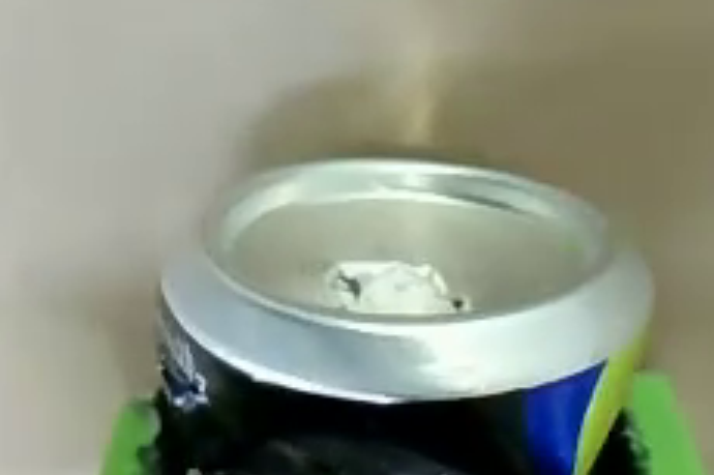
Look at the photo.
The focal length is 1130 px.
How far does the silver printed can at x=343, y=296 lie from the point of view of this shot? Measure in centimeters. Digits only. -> 11.2
